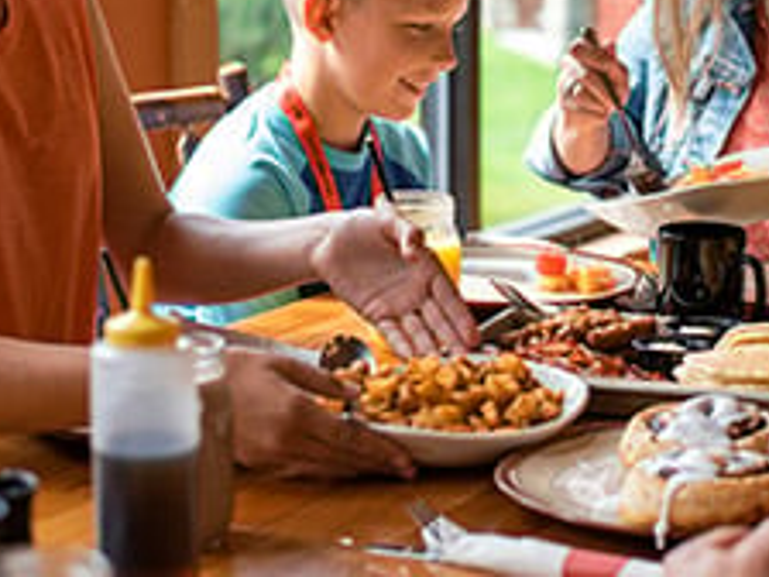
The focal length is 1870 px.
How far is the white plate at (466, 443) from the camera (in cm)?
151.8
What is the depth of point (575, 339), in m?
1.854
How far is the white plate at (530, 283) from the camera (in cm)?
224.2
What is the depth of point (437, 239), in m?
2.096
